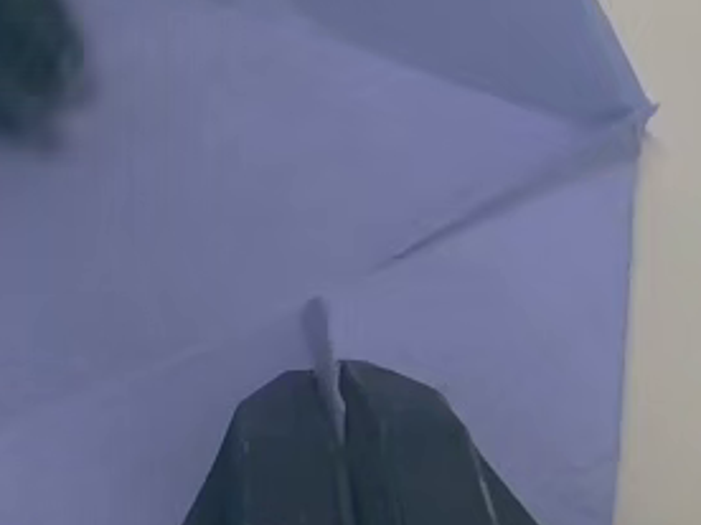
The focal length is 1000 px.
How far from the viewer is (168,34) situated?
0.12 meters

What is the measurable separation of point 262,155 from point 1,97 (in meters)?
0.03

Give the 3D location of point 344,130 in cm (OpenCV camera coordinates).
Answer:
(-0.1, -1.6, 12.1)

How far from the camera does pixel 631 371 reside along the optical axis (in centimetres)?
11.1

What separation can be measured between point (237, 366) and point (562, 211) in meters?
0.04

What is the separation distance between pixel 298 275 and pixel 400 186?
17mm

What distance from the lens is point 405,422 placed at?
7.8cm

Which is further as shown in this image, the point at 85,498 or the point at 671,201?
the point at 671,201

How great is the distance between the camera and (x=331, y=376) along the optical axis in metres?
0.09

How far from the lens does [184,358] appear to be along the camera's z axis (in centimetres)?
9.9

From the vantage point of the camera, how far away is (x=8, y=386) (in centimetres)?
9.6

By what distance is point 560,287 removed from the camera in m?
0.11

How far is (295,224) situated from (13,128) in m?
0.03

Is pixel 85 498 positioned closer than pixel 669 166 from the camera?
Yes

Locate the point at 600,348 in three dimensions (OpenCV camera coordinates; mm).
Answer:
(27, 9, 110)

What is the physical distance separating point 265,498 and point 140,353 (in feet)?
0.12

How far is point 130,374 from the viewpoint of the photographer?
98 millimetres

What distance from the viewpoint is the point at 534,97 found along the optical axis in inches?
4.84

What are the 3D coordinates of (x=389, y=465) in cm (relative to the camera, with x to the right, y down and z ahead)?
(0.3, 1.5, 7.3)
